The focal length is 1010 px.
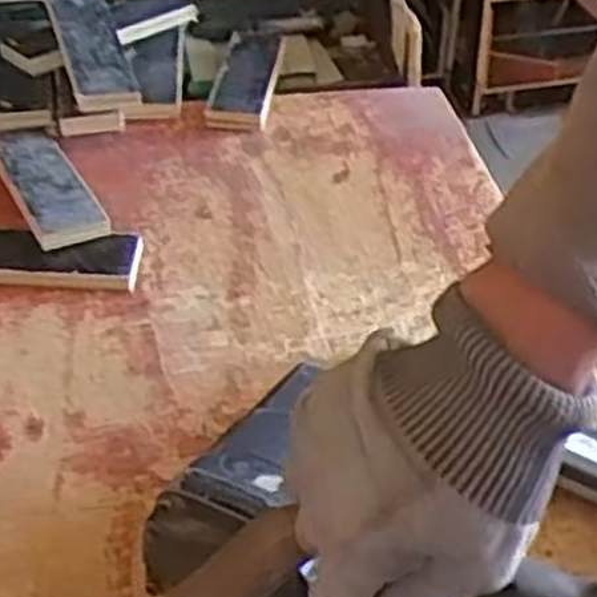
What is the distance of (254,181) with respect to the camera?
2.659 feet

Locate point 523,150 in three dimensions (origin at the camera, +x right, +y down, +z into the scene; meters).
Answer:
(0.340, -0.223, 1.508)

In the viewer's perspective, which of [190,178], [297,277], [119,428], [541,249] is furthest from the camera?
[190,178]

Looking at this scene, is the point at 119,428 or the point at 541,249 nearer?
the point at 541,249

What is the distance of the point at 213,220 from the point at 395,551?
448 millimetres

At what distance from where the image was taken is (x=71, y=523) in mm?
570

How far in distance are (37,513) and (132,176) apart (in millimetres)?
328

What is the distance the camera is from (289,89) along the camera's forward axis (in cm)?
93.3

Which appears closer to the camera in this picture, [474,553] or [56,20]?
[474,553]

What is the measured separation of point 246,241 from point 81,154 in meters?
0.172

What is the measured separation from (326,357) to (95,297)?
0.544 ft

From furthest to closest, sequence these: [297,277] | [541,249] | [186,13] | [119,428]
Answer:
[186,13]
[297,277]
[119,428]
[541,249]

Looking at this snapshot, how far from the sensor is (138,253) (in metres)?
0.739

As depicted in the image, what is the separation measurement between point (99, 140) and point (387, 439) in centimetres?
54.2

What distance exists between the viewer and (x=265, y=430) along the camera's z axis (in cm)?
51.8

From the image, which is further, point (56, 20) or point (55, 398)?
point (56, 20)

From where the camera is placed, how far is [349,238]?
29.80 inches

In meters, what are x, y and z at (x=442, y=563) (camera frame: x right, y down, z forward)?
(0.052, 0.096, 0.368)

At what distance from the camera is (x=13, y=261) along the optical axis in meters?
0.706

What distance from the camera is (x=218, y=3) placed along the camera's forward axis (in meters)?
0.992

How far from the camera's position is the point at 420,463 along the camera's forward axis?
35.9cm

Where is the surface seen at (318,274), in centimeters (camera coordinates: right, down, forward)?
(1.5, -1.7, 72.9)

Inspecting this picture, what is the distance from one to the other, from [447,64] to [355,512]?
185.1 centimetres
